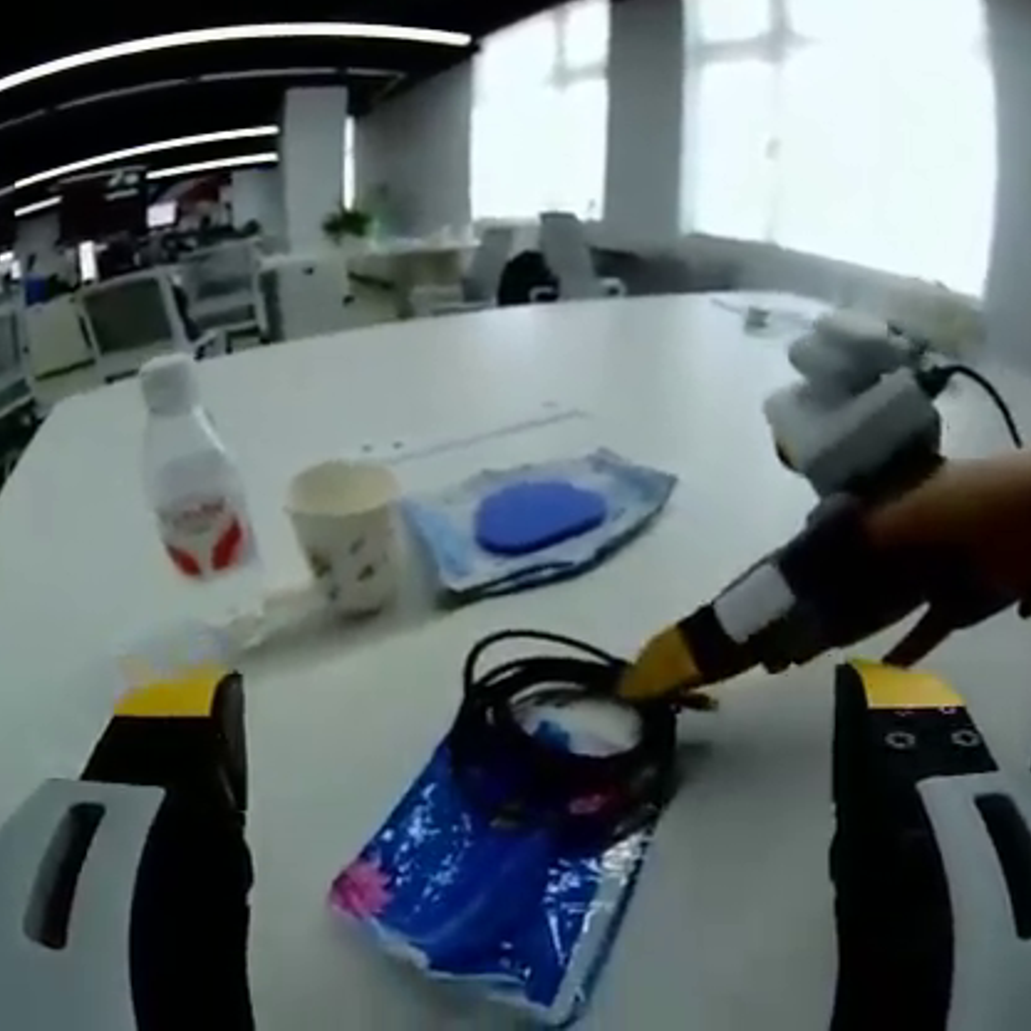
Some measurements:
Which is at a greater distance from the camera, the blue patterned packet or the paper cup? the paper cup
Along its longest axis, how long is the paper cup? 0.099 metres
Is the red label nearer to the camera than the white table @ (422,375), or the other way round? the red label
